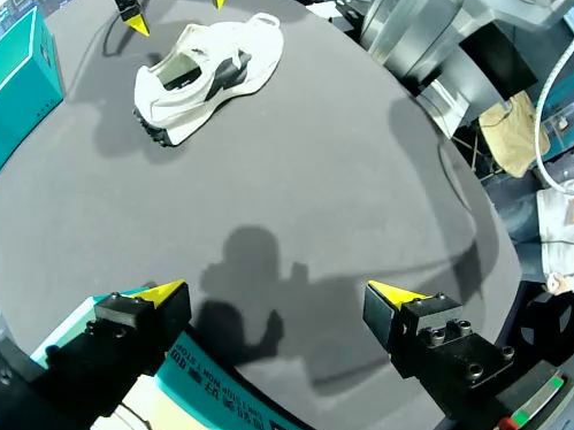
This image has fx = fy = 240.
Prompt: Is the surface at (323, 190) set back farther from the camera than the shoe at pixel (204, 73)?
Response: yes

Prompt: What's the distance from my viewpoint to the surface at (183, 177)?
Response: 316 millimeters

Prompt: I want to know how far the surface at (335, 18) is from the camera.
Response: 773 millimeters

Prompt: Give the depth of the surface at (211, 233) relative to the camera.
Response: 310 millimeters

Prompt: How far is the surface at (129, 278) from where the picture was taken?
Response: 272 millimeters

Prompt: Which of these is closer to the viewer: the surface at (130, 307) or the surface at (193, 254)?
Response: the surface at (130, 307)

